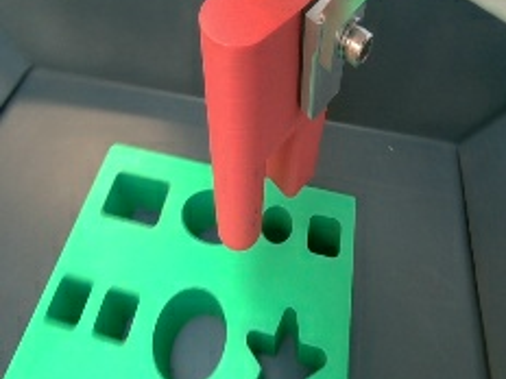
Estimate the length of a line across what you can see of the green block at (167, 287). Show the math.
Real size ≈ 23.0 cm
Edge pixels: (49, 282), (349, 295)
Apparent size = √((349 − 49)² + (295 − 282)²) = 300 px
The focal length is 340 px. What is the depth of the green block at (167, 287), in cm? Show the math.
Distance = focal length × real size / apparent size = 340 × 23.0 / 300 = 26.1 cm
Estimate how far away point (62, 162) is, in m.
0.374
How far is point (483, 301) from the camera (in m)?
0.291
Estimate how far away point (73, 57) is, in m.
0.423
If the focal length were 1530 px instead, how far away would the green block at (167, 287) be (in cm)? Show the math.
Distance = focal length × real size / apparent size = 1530 × 23.0 / 300 = 117.3 cm
